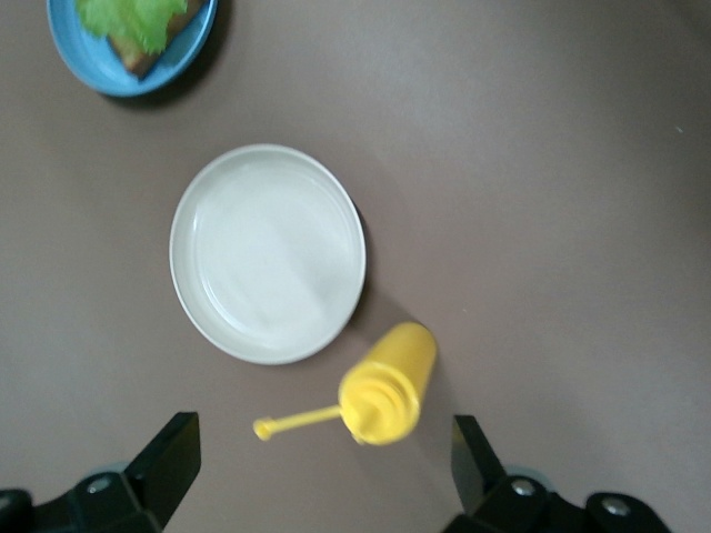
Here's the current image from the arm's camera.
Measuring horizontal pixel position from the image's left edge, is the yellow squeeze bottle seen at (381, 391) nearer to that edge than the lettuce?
no

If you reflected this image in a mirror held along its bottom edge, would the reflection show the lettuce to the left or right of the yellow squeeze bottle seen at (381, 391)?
left

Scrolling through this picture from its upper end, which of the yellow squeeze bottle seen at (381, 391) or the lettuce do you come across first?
the lettuce

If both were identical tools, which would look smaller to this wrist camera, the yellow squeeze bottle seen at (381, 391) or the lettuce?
the lettuce

